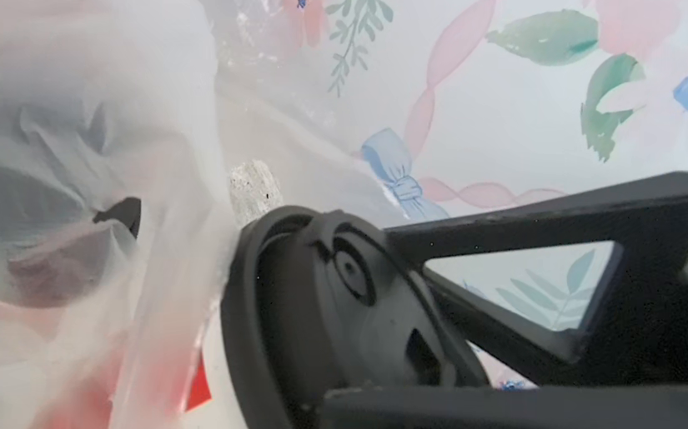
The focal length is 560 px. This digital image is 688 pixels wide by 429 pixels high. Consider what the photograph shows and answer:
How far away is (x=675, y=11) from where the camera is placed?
58.3cm

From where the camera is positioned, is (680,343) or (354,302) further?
(680,343)

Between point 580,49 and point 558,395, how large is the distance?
554mm

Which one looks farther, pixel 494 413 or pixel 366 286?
pixel 366 286

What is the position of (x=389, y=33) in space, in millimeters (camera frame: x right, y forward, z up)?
(39, 664, 181)

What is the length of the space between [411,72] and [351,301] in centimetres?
56.1

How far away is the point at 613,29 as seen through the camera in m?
0.599

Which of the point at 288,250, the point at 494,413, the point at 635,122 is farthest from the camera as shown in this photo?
the point at 635,122

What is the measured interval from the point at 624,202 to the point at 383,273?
5.8 centimetres

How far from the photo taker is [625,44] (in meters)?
0.598

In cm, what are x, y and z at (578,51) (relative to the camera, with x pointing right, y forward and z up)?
(20.0, 61.2, 13.7)

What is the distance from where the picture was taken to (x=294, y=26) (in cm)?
70.0

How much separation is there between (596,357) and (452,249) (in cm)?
4.9

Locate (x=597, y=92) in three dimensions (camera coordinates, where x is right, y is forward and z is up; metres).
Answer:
(0.217, 0.615, 0.101)

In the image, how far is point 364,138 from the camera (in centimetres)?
70.5

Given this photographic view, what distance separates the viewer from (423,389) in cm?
11.3

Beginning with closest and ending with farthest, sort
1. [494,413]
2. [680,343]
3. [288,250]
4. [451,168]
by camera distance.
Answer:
[494,413] < [288,250] < [680,343] < [451,168]

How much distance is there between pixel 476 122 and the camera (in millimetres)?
656

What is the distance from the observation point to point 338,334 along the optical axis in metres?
0.122

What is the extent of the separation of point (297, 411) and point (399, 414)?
0.066 feet

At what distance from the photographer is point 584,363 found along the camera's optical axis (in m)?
0.179

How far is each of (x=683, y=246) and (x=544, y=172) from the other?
499mm

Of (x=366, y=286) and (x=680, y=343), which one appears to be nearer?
(x=366, y=286)
